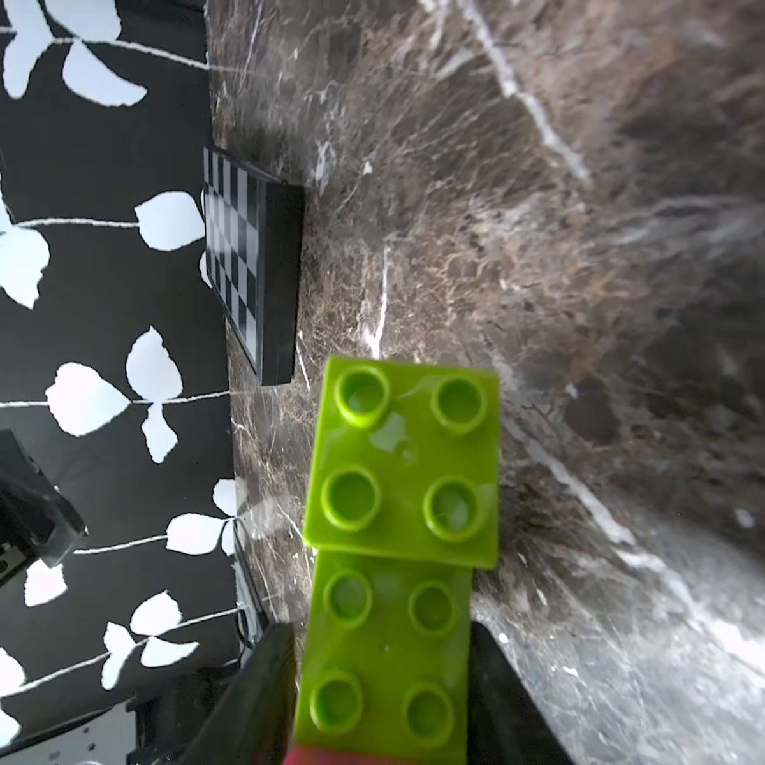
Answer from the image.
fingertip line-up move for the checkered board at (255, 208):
Left: 85 millimeters, up: 62 millimeters
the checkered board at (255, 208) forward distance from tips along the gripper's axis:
262 millimeters
